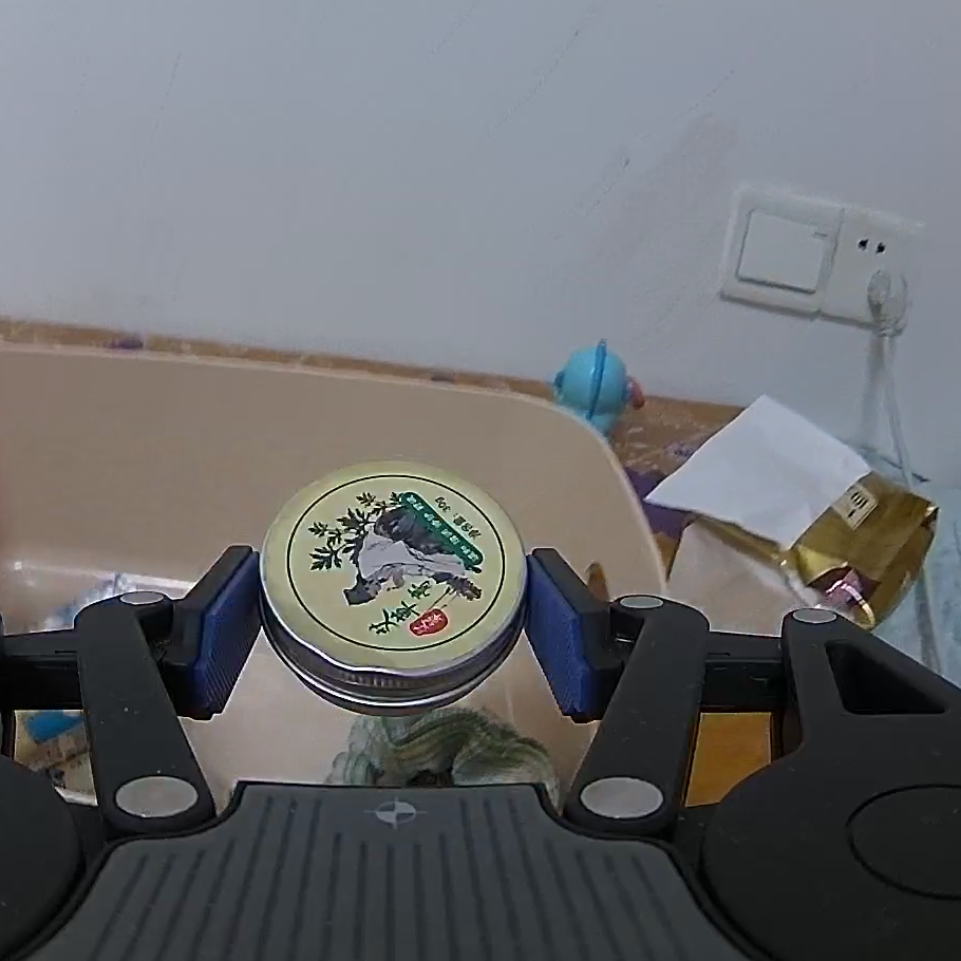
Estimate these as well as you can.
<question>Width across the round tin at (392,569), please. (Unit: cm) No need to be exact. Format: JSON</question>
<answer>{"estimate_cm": 4}</answer>
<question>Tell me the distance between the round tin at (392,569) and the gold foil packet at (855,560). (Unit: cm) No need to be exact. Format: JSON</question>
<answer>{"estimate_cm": 28}</answer>
